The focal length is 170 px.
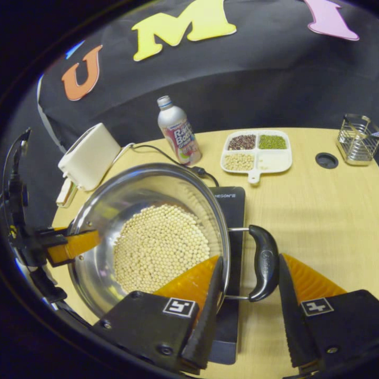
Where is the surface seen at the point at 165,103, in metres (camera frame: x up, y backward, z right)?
(0.196, -0.304, -0.064)

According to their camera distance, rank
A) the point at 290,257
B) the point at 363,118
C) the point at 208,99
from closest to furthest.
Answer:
the point at 290,257
the point at 363,118
the point at 208,99

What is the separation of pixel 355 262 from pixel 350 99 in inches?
21.20

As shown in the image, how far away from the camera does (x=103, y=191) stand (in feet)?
0.83

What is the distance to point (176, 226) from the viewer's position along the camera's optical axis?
0.23m

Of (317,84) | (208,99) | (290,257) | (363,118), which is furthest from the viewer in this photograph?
(208,99)

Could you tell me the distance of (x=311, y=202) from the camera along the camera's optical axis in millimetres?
233

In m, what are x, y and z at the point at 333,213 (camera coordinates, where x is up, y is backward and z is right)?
(-0.046, -0.203, 0.233)

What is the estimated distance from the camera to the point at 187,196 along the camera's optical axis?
21.9 cm

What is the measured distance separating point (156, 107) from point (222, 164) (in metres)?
0.39

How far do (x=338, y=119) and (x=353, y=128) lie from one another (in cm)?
27.5

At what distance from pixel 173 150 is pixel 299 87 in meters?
0.42

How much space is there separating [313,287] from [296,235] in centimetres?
17.6

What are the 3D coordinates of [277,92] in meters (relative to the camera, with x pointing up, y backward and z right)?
(0.339, -0.381, 0.233)

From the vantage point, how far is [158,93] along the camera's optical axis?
0.49 m

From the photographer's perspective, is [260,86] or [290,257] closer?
[290,257]

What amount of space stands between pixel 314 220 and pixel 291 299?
0.689 feet

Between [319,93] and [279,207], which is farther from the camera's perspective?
[319,93]

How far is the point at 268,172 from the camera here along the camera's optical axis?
11.57 inches

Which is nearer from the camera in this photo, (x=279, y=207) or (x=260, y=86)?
(x=279, y=207)

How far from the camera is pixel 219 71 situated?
1.267 feet

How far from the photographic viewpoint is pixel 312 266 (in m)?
0.17

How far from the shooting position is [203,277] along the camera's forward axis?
108mm
